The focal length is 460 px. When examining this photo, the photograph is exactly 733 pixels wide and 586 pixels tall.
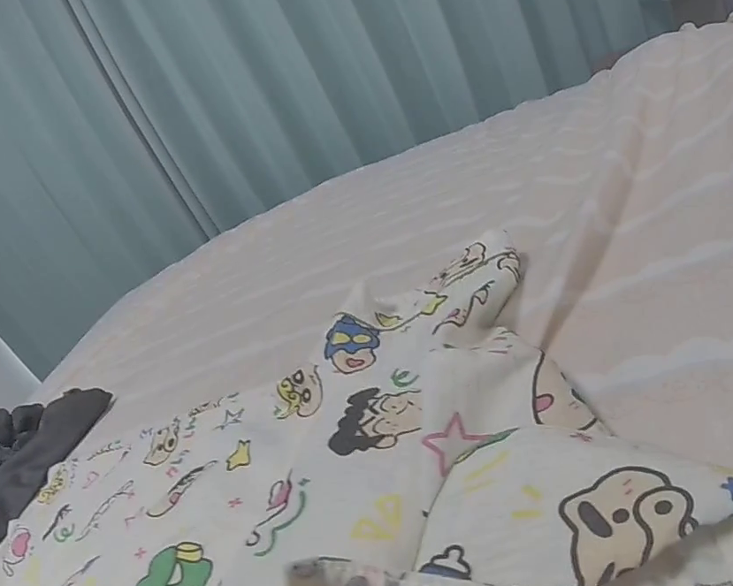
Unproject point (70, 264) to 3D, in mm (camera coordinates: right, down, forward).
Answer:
(-1340, -193, 2012)

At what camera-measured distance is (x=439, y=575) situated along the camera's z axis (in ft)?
0.385

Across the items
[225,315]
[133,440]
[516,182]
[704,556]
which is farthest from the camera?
[225,315]

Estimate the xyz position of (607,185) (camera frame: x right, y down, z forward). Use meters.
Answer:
(0.170, -0.087, 0.313)

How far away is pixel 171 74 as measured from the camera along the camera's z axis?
5.161 ft

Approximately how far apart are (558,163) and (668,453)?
0.410m

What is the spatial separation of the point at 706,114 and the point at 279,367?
16.17 inches

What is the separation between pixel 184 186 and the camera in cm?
176.4

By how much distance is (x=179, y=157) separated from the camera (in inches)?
67.54

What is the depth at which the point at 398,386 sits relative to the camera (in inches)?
9.14

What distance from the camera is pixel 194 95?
1597mm

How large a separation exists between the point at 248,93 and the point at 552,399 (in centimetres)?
163.5

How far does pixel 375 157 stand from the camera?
5.180 ft

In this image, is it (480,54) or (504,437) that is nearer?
(504,437)

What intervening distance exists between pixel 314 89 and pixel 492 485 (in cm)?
156.8

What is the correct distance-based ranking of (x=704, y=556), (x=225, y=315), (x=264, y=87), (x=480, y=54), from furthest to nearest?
(x=264, y=87), (x=480, y=54), (x=225, y=315), (x=704, y=556)

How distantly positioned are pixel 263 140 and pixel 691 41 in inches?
54.44

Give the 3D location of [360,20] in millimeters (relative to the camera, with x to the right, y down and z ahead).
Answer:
(-45, -831, 1384)

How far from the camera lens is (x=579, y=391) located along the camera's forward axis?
0.186 m

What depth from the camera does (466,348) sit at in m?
0.188

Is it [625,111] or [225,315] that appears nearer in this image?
[625,111]

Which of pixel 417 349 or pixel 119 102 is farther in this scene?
pixel 119 102

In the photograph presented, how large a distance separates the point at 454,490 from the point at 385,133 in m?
1.508
